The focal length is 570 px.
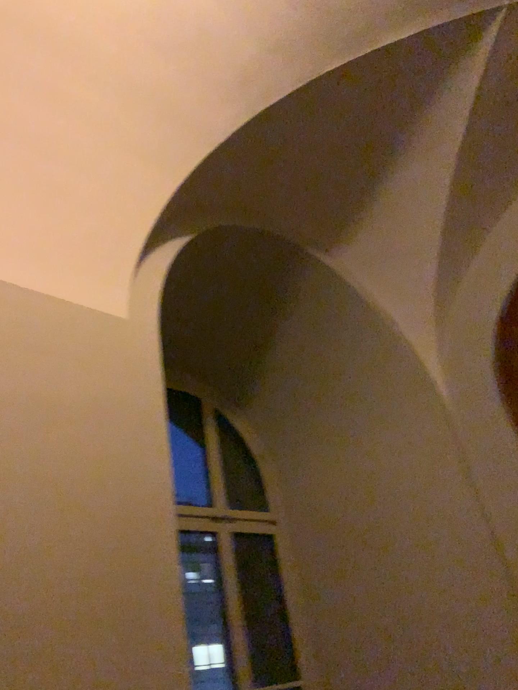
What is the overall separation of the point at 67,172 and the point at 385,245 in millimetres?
2352

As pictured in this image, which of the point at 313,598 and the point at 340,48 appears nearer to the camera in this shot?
the point at 340,48

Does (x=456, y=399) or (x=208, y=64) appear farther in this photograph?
(x=456, y=399)

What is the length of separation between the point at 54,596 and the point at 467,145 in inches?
132

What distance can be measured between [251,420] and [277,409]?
26 cm

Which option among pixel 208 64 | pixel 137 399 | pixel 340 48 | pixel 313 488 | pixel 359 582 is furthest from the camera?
pixel 313 488

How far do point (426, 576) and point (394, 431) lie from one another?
37.6 inches

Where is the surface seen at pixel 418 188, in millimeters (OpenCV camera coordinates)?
(1053, -980, 3768)

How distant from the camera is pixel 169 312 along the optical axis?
3857 millimetres

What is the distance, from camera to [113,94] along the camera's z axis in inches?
95.4

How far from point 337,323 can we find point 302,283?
415 mm

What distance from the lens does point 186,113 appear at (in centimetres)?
264

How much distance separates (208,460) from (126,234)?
7.23ft

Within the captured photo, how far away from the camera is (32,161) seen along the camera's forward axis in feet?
7.33

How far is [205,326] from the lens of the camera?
413 cm

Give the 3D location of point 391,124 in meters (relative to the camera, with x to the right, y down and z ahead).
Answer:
(0.79, -1.27, 3.41)

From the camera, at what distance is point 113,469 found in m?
1.94

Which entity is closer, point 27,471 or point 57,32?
point 27,471

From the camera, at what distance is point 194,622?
171 inches

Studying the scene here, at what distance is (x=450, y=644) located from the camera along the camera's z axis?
11.0ft

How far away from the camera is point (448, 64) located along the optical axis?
3.19 meters

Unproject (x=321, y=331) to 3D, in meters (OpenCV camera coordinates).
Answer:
(0.46, -0.05, 4.21)

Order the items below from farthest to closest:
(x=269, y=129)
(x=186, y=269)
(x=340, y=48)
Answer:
(x=186, y=269) > (x=269, y=129) > (x=340, y=48)
